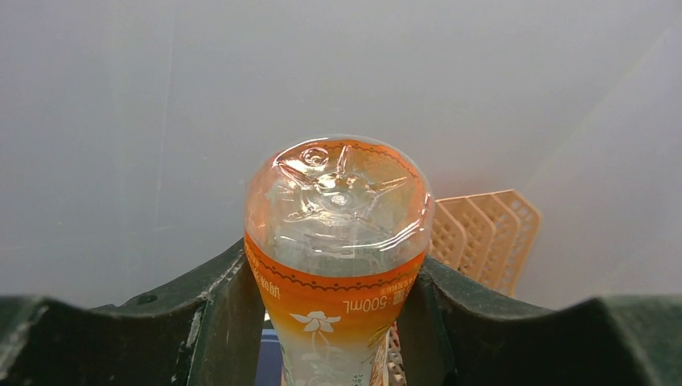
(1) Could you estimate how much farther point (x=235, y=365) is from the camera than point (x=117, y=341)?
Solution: About 4.9 centimeters.
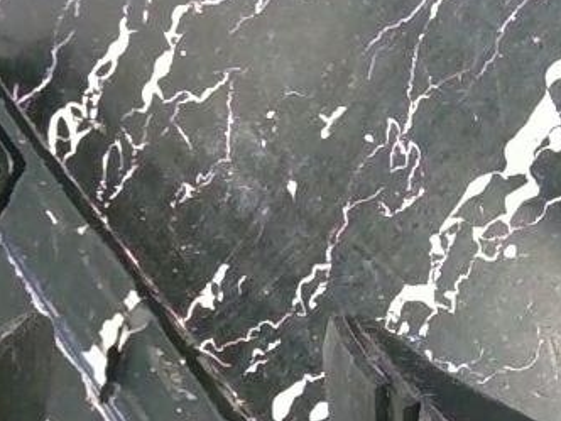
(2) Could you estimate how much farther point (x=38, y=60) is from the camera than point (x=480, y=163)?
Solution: About 14.2 centimeters.
